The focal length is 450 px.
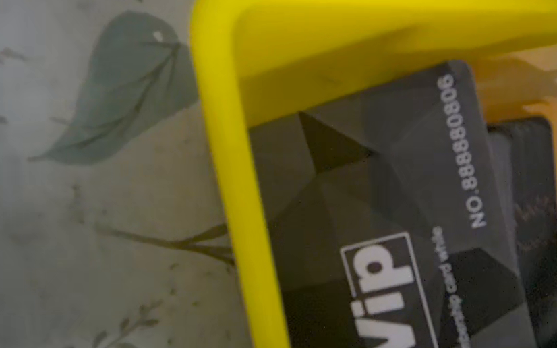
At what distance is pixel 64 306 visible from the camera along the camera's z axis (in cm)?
10.0

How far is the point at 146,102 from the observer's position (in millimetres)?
105

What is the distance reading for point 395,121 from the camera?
0.083m

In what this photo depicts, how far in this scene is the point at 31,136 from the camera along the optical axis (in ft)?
0.324

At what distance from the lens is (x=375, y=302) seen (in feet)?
0.288

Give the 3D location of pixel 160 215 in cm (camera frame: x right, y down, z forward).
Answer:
(-2.3, 0.9, 10.5)

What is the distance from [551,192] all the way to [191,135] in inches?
3.09

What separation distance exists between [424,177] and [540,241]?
3.1 centimetres

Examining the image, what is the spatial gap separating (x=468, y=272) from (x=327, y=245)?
29 millimetres

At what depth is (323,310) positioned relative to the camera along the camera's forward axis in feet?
0.305

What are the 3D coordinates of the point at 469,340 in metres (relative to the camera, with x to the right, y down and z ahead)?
(0.037, 0.031, 0.081)

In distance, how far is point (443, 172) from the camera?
0.264 feet

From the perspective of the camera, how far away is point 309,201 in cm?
9.2

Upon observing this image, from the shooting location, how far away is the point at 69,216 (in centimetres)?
10.0

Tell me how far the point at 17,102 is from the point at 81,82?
0.41 inches

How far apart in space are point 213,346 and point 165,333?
0.034ft

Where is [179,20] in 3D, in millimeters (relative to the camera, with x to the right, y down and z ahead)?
(-18, -29, 107)

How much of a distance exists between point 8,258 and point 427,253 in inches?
2.96
